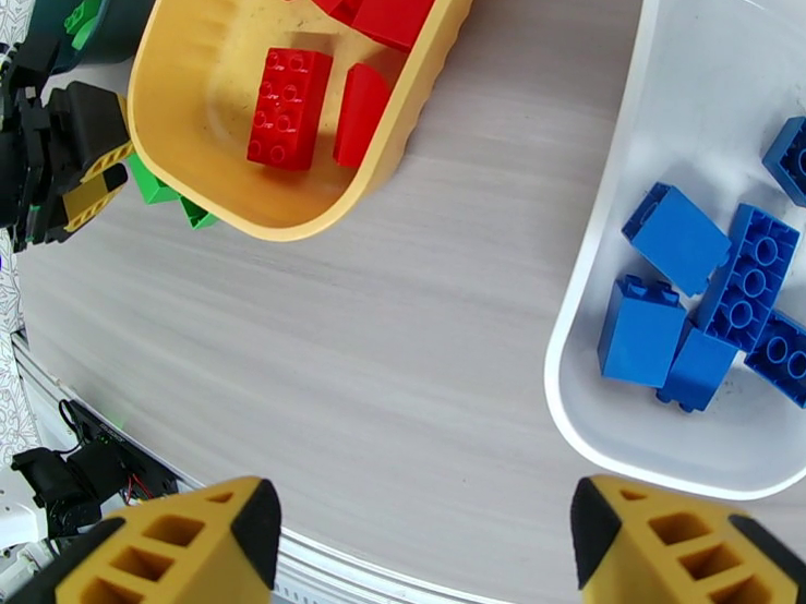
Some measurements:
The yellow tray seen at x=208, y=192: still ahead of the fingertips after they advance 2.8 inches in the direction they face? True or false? true
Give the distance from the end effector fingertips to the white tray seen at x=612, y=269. 6.1 inches
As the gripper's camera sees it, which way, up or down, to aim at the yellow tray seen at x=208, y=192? up
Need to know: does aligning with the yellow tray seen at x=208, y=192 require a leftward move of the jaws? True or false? true
